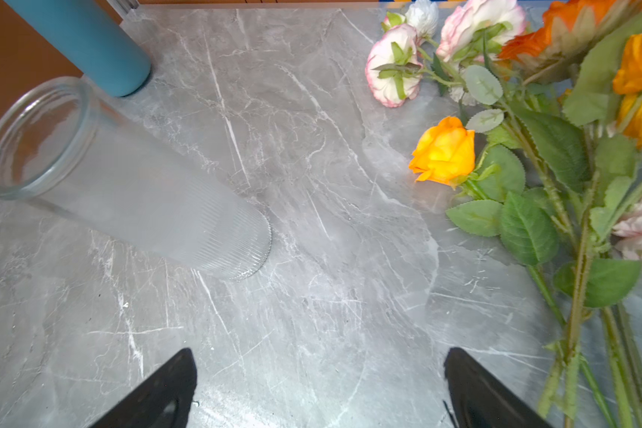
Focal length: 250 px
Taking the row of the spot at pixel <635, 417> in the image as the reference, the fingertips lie above it.
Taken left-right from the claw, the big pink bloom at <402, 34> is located 3.7in to the right.
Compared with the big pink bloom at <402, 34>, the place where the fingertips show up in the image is lower.
